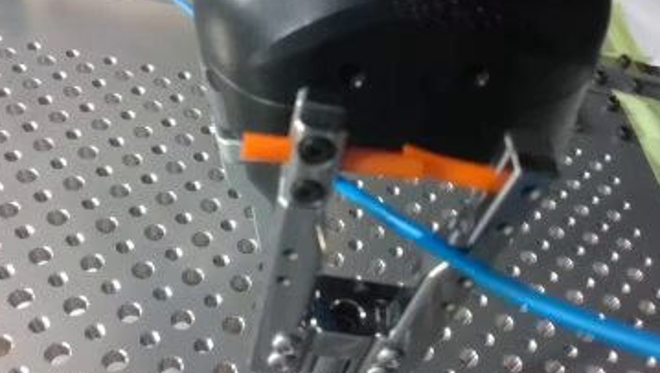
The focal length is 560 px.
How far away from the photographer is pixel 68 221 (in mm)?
240

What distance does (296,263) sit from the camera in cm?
8.0

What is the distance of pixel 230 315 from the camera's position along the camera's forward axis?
0.739 ft

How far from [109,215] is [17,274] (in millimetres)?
43

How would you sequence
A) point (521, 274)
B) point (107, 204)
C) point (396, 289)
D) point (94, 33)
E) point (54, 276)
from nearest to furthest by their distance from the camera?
1. point (396, 289)
2. point (54, 276)
3. point (107, 204)
4. point (521, 274)
5. point (94, 33)

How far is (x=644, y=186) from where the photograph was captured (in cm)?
33.7

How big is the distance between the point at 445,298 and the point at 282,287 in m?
0.026

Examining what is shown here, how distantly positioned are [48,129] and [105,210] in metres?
0.057

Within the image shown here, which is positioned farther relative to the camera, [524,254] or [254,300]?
[524,254]

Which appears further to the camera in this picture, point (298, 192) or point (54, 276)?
point (54, 276)

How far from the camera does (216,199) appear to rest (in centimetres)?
26.4

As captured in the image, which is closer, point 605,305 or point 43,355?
point 43,355

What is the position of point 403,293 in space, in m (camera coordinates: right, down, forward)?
(0.012, 0.018, 0.093)

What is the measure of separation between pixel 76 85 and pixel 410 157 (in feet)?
0.886

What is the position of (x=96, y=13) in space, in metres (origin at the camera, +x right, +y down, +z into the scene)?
(-0.138, -0.102, 0.339)

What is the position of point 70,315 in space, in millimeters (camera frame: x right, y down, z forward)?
(-99, 49, 214)

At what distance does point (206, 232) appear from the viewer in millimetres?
250

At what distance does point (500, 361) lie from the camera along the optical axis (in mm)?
236

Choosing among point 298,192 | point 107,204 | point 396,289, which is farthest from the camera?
point 107,204

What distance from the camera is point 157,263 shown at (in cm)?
23.5

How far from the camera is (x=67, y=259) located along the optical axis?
0.228m

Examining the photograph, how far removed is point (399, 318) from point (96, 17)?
12.20 inches

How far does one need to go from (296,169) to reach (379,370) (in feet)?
0.173
